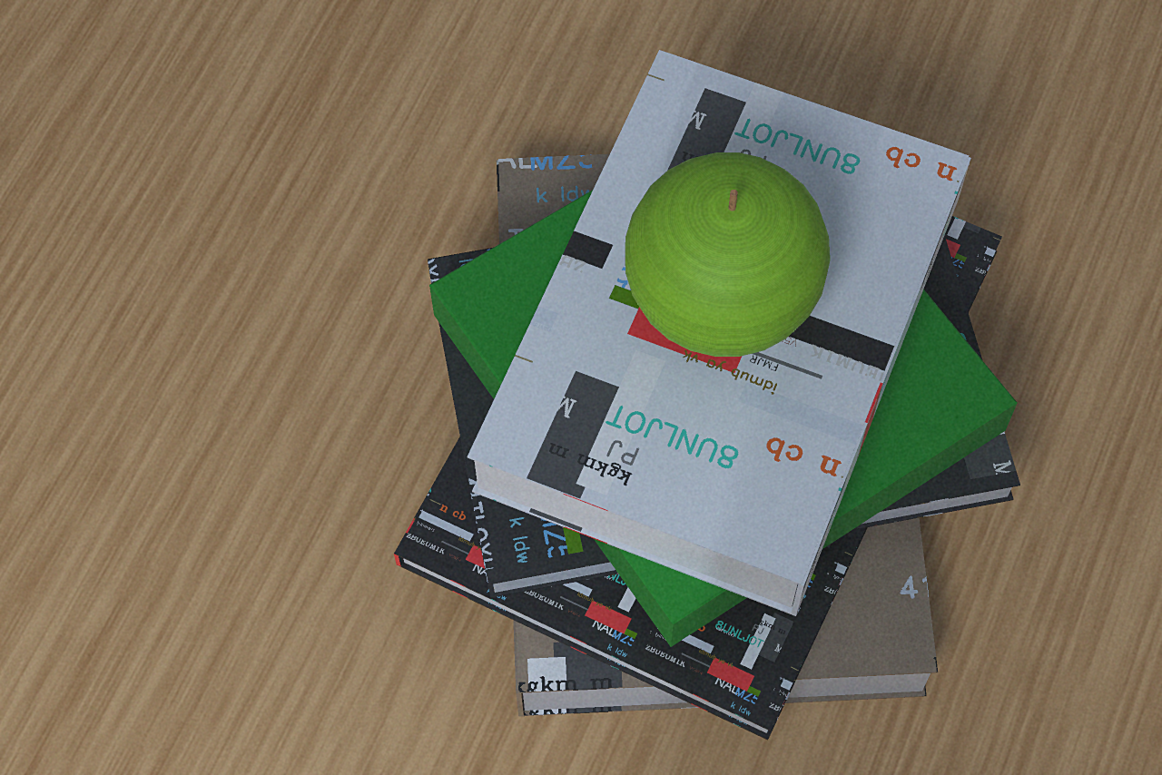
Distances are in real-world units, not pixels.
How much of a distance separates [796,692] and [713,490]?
0.418ft

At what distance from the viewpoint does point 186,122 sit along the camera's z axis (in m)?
0.96

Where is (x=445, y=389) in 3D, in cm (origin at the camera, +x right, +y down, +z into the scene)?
(-5.7, 0.1, 90.6)

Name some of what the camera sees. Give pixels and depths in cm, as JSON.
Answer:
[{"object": "book", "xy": [701, 424], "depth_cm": 76.5}]

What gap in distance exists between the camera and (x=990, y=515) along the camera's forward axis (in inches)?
34.68

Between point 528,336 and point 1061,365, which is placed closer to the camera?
point 528,336

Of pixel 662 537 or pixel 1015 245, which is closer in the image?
pixel 662 537

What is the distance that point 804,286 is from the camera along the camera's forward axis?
2.405 feet

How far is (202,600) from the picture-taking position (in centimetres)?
86.8

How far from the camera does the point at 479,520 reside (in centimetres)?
81.5

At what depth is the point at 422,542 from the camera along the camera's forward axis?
0.83 meters

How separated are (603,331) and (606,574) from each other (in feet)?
0.33

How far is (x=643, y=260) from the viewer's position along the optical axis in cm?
73.6

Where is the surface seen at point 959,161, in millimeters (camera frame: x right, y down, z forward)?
(142, -85, 809)

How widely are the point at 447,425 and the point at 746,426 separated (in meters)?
0.18

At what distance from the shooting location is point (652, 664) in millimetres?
807

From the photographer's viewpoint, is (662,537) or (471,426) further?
(471,426)
